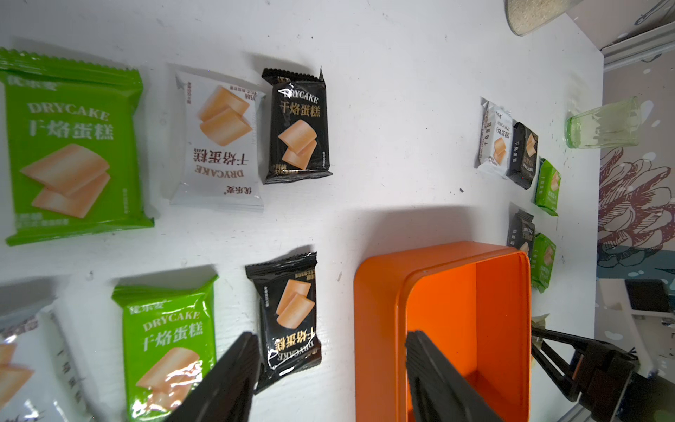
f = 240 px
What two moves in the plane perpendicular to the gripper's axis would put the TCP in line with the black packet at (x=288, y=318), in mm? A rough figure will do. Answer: Left: 33 mm, then down: 54 mm
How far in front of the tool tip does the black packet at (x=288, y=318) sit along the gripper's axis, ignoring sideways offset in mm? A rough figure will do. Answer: 54 mm
